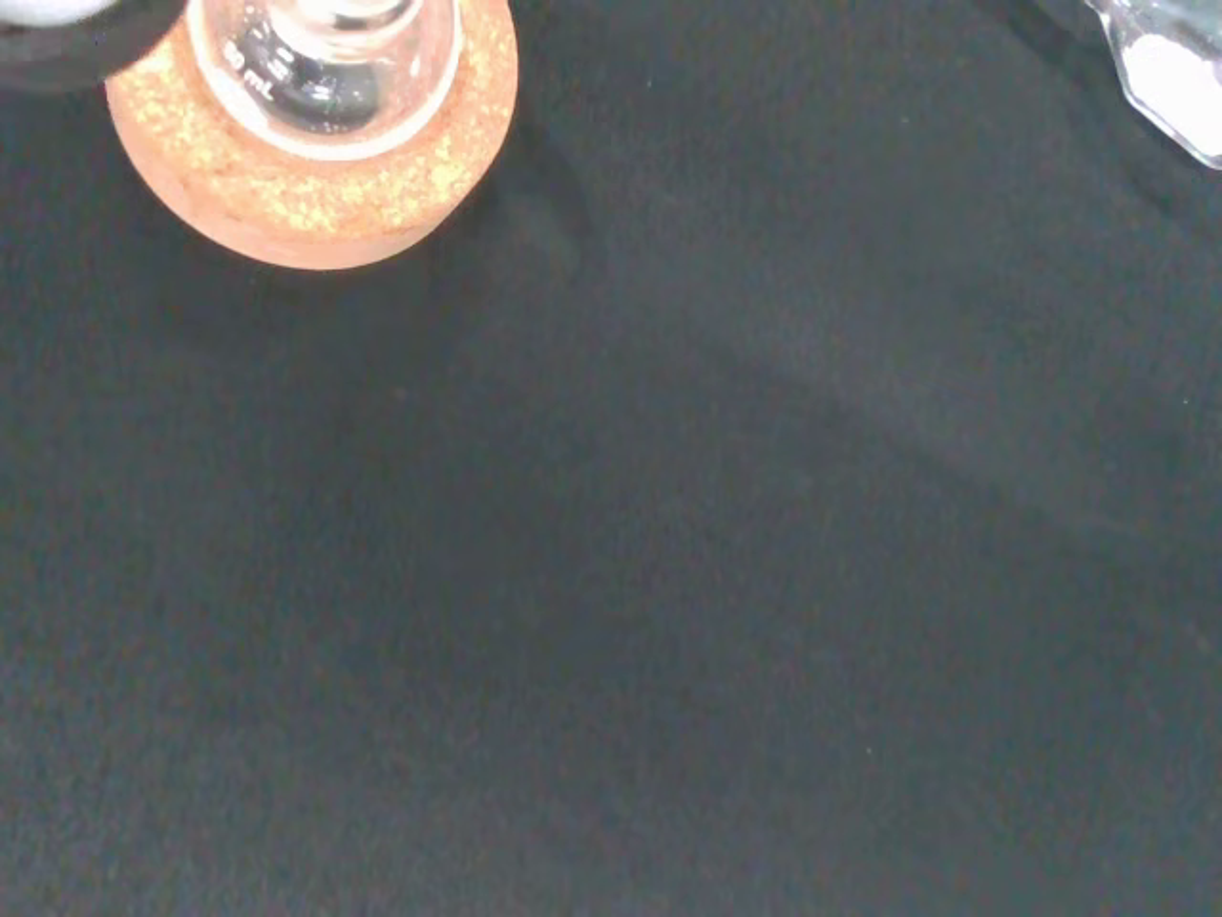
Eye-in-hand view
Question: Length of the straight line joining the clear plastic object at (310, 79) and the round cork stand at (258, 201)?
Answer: 0.024 m

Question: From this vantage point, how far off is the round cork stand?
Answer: 0.218 m

